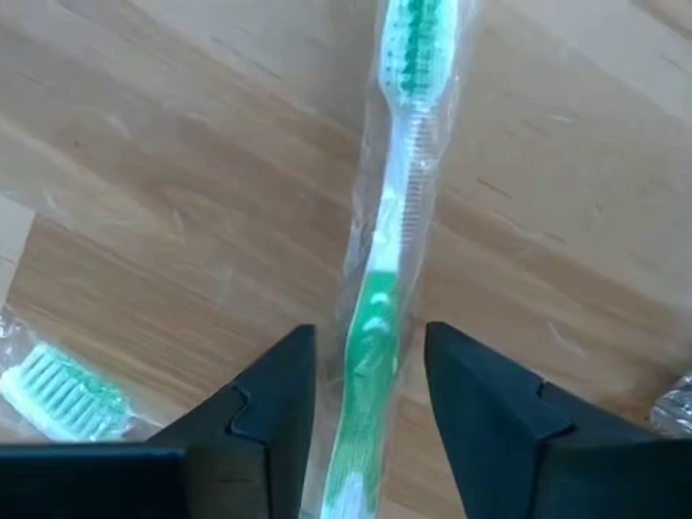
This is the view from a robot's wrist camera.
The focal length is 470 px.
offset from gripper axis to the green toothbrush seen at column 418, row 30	right by 0.7 cm and up by 6.6 cm
